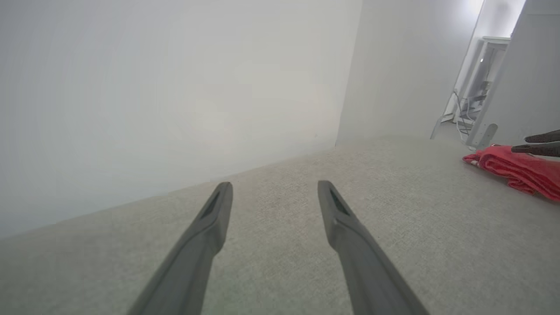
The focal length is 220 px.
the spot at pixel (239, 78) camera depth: 0.428 meters
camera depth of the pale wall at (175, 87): 0.367 meters
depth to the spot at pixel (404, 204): 0.253 meters
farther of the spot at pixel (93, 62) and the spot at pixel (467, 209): The spot at pixel (93, 62)
